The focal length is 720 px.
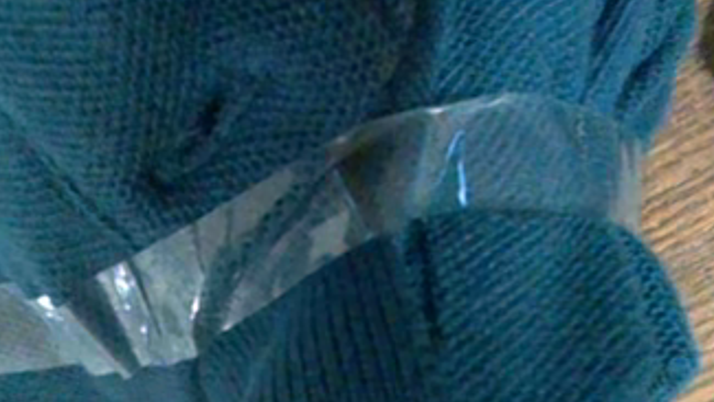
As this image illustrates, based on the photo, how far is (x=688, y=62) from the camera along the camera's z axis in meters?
0.12

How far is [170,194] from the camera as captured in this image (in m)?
0.09

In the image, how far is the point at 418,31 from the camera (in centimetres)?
8.6

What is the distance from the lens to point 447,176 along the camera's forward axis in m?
0.08

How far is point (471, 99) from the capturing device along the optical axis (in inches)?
3.36

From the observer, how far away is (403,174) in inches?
3.29
